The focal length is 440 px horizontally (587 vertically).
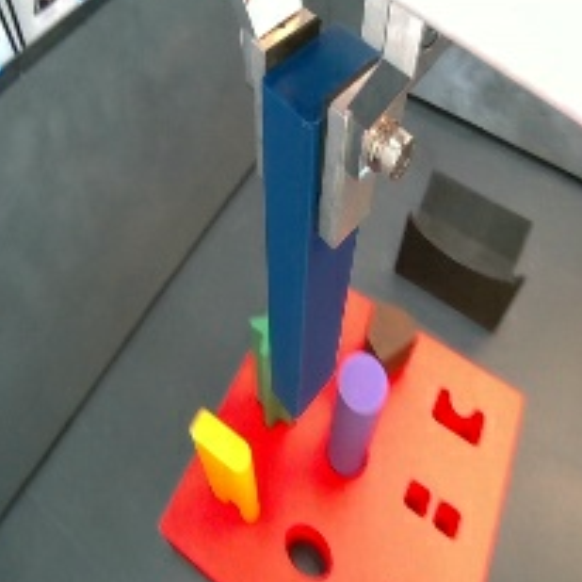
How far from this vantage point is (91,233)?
1.447 feet

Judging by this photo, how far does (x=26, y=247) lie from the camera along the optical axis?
1.317 ft

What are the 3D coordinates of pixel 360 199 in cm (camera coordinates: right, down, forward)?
(2.2, -2.2, 14.4)

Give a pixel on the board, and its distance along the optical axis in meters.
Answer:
(467, 493), 0.361 meters

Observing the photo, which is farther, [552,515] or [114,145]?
[114,145]

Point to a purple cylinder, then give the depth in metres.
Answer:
(357,416), 0.287 metres

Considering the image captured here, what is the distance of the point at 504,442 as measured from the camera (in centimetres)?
37.9

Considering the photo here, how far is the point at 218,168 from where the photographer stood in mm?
539

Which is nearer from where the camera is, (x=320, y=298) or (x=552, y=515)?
(x=320, y=298)

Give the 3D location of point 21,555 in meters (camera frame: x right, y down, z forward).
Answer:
(-0.235, 0.173, 0.382)

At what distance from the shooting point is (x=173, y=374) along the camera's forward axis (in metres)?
0.456

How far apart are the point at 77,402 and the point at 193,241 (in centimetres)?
18.0

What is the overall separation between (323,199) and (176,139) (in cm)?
40.5

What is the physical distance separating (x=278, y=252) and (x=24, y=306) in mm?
331

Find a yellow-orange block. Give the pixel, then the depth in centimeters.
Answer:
(224, 461), 26.8 centimeters

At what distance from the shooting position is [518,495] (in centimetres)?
40.9

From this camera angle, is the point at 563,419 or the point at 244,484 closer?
the point at 244,484

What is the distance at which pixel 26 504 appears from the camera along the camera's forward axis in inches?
15.72

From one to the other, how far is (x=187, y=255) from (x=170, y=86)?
147 millimetres

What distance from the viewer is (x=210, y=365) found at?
46.0cm
